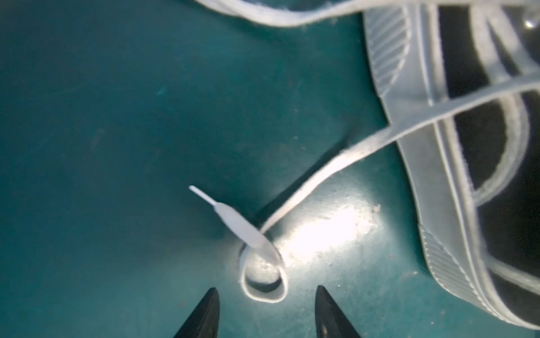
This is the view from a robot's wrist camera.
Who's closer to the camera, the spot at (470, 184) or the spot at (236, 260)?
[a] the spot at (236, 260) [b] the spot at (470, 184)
[b] the spot at (470, 184)
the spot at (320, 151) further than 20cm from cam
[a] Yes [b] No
[b] No
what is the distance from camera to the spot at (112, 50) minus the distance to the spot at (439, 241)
-2.1cm.
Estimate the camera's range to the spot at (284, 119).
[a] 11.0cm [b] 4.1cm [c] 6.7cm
[a] 11.0cm
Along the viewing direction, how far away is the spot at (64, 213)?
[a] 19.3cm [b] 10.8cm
[b] 10.8cm
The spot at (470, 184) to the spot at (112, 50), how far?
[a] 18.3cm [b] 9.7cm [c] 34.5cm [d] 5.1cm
[a] 18.3cm
